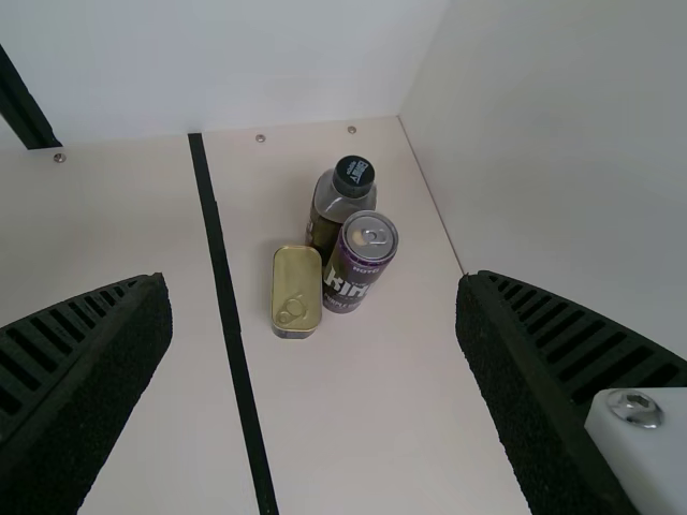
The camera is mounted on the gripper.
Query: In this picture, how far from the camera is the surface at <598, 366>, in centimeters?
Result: 7 centimeters
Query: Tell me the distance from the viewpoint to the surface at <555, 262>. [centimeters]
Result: 43 centimeters
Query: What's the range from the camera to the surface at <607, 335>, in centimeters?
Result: 8 centimeters
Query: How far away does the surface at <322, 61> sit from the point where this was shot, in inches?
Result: 21 inches
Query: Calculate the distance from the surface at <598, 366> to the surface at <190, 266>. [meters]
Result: 0.49 meters
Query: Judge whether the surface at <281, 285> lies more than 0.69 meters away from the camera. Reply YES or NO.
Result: NO
